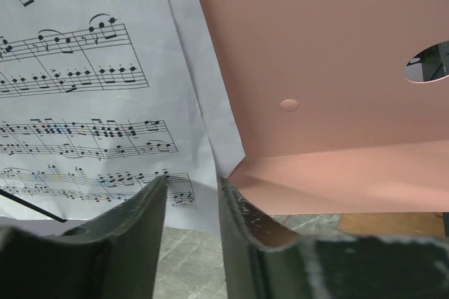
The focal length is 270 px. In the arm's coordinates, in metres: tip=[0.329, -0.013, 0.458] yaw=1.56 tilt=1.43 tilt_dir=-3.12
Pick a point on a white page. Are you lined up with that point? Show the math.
White page: pixel (52, 105)
Where the gripper would land, going straight down: (192, 182)
Gap right in the image ≈ -0.051 m
Gap up in the image ≈ 0.016 m
Image right, in the arm's axes = (cos(yaw), sin(yaw)) = (cos(1.56), sin(1.56)) = (0.011, 1.000)
Image up, in the arm's axes = (-sin(yaw), cos(yaw)) = (-1.000, 0.011)
Move = gap right × image right + gap up × image up = -0.051 × (0.011, 1.000) + 0.016 × (-1.000, 0.011) = (-0.017, -0.051) m
Target = tip + move = (0.329, -0.013) + (-0.017, -0.051) = (0.312, -0.064) m
Distance to move = √((-0.017)² + (-0.051)²) = 0.054 m
Lined up (within 0.02 m)? 0.054 ≥ 0.02, so no
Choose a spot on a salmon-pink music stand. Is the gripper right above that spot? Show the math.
Salmon-pink music stand: pixel (364, 152)
Where the gripper would land, going straight down: (192, 182)
Gap right in the image ≈ 0.093 m
Gap up in the image ≈ 0.013 m
Image right, in the arm's axes = (cos(yaw), sin(yaw)) = (cos(1.56), sin(1.56)) = (0.011, 1.000)
Image up, in the arm's axes = (-sin(yaw), cos(yaw)) = (-1.000, 0.011)
Move = gap right × image right + gap up × image up = 0.093 × (0.011, 1.000) + 0.013 × (-1.000, 0.011) = (-0.012, 0.093) m
Target = tip + move = (0.329, -0.013) + (-0.012, 0.093) = (0.317, 0.080) m
Distance to move = √((-0.012)² + 0.093²) = 0.094 m
Lined up (within 0.02 m)? 0.094 ≥ 0.02, so no
